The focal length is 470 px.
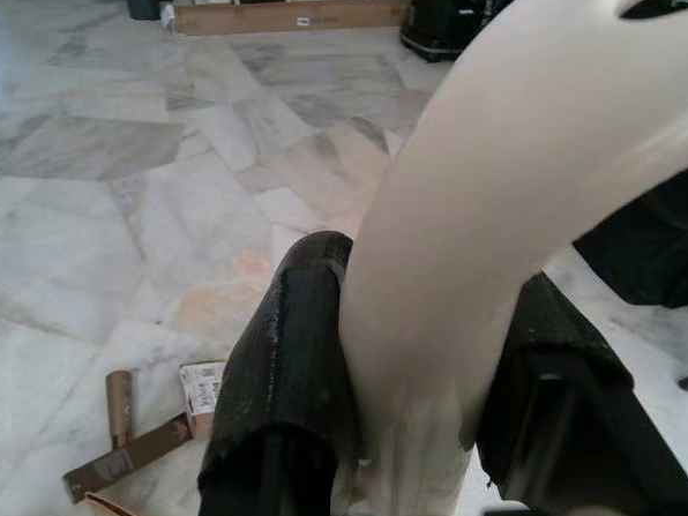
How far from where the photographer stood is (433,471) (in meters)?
0.07

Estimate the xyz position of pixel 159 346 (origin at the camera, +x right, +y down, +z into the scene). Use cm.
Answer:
(-34.6, 16.7, 87.9)

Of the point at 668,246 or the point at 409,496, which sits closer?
the point at 409,496

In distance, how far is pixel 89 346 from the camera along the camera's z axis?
2.858 feet

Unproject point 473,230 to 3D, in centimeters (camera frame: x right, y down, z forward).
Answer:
(1.9, -0.4, 6.9)

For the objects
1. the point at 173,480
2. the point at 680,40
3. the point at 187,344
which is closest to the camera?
the point at 680,40

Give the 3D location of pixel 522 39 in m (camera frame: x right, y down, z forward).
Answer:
(0.023, -0.028, 0.061)

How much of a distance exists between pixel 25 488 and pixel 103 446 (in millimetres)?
113

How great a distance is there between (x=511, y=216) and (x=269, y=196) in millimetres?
1147

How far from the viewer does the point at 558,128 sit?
0.06m

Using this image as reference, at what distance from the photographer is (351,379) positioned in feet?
0.21

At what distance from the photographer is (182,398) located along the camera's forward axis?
81.6 centimetres

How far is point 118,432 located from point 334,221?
63.5 cm

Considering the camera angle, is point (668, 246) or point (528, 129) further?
point (668, 246)

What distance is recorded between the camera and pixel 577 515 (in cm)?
6.5

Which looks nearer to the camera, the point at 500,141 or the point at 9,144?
the point at 500,141

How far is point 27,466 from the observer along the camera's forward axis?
73.1 centimetres

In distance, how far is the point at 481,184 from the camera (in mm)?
66

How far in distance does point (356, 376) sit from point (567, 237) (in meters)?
0.04

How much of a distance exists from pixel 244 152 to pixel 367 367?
1.31m

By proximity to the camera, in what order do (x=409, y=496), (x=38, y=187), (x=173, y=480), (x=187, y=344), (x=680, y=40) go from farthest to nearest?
(x=38, y=187)
(x=187, y=344)
(x=173, y=480)
(x=409, y=496)
(x=680, y=40)

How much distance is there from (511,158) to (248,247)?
1025 millimetres

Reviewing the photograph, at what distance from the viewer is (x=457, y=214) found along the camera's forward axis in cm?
6.9
